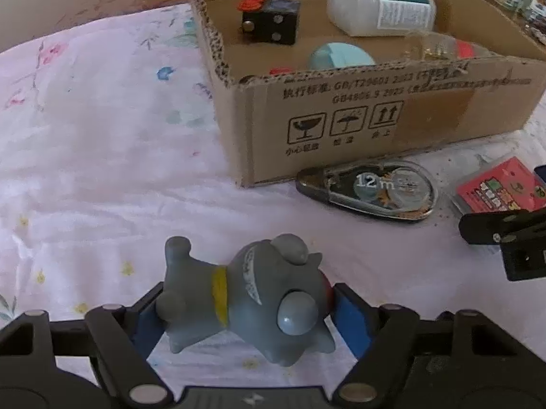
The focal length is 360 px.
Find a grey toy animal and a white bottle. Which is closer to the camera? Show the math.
Grey toy animal: at (271, 294), depth: about 12.5 cm
White bottle: at (362, 7), depth: about 24.4 cm
Compare the depths: 12.5 < 24.4
Closer: grey toy animal
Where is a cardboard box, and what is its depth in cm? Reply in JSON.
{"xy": [285, 124], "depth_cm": 16.9}
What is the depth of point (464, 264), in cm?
17.9
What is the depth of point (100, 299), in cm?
16.8
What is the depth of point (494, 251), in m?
0.18
